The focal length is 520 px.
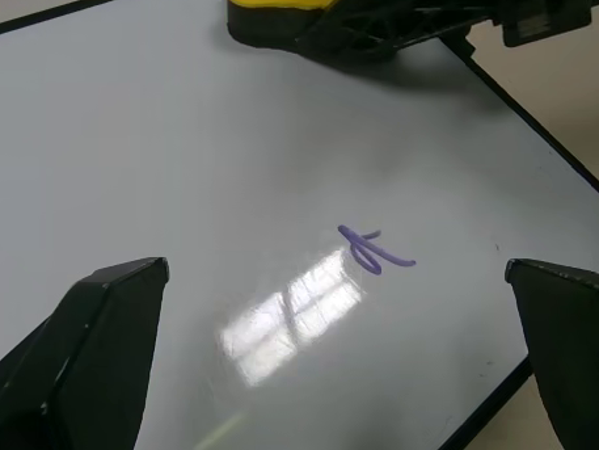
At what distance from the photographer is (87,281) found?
7.8cm

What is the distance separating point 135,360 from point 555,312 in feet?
0.23

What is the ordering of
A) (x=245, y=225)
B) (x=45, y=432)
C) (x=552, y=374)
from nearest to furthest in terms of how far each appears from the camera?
(x=45, y=432) → (x=552, y=374) → (x=245, y=225)

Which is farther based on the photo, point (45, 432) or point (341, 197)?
point (341, 197)

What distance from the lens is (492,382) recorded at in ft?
0.48

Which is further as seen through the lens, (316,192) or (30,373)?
(316,192)

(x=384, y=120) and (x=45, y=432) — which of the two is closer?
(x=45, y=432)

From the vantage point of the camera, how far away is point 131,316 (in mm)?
82

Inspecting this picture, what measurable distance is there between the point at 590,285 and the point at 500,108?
0.470ft

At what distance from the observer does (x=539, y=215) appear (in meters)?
0.18

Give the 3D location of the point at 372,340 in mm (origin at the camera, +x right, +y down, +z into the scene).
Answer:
(21, 34, 150)

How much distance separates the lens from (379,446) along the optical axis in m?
0.14

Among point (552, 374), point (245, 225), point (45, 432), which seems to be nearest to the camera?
point (45, 432)

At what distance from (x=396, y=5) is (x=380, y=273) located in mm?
85

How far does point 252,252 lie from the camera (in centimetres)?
15.8

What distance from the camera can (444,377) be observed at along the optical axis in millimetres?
147

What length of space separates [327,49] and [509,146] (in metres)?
0.08

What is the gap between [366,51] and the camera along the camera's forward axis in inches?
7.49

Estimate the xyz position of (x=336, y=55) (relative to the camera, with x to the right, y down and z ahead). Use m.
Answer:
(0.014, -0.065, 0.200)

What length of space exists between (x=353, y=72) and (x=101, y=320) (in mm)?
157

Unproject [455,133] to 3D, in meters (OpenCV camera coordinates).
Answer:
(0.059, -0.035, 0.195)

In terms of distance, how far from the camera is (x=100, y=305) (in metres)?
0.07
